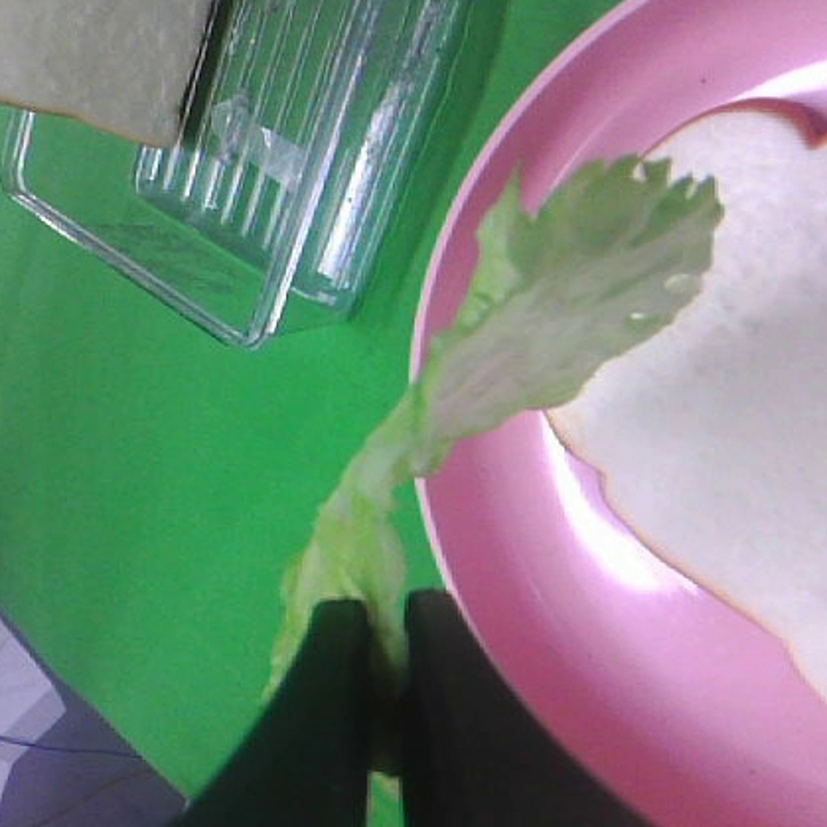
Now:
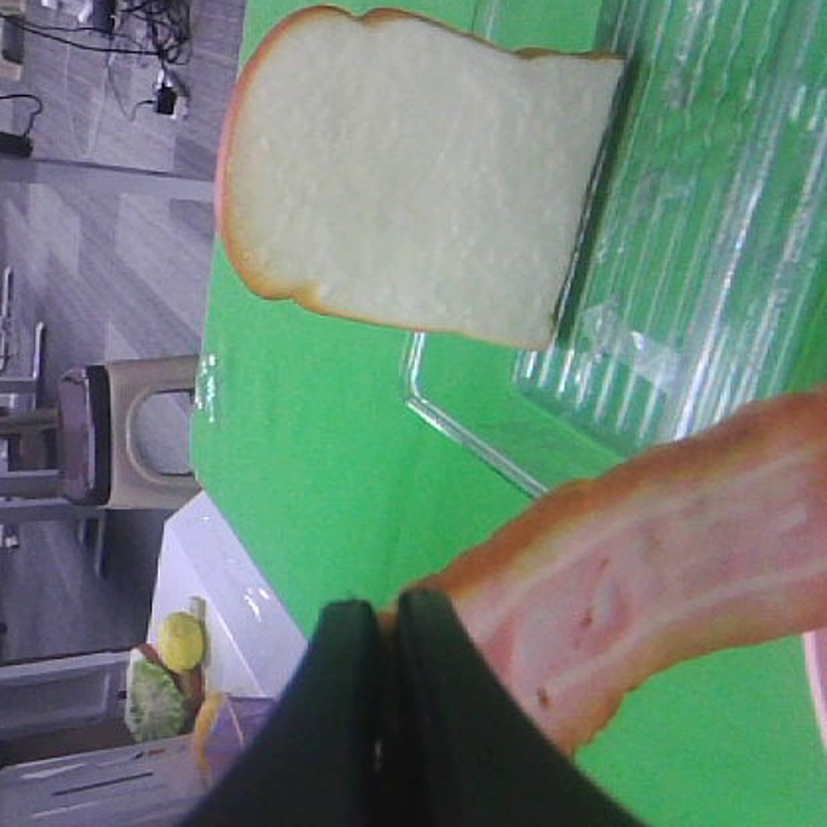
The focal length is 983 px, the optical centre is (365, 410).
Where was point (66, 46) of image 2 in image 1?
out of view
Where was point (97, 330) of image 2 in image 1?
out of view
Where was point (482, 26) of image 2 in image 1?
out of view
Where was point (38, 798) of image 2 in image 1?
out of view
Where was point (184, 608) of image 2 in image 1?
out of view
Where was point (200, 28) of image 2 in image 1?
out of view
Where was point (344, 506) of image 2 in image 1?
out of view
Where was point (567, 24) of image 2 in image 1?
out of view
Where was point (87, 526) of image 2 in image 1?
out of view
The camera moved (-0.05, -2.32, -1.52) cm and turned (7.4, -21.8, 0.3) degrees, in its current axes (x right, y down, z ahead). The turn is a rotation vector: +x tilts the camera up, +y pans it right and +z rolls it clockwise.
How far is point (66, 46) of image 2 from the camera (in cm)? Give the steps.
In image 1: out of view, so can't triangulate
Depth by eye ≈ 357.8 cm
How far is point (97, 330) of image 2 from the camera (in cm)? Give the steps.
In image 1: out of view, so can't triangulate
Depth by eye ≈ 327.4 cm
